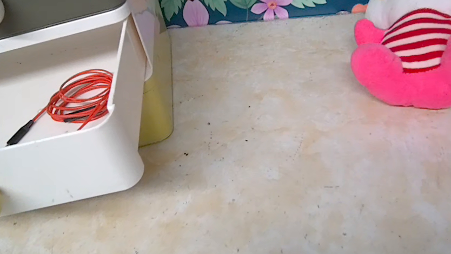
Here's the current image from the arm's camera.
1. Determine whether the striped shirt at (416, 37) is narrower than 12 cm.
yes
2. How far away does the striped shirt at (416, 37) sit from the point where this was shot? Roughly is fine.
around 0.33 m
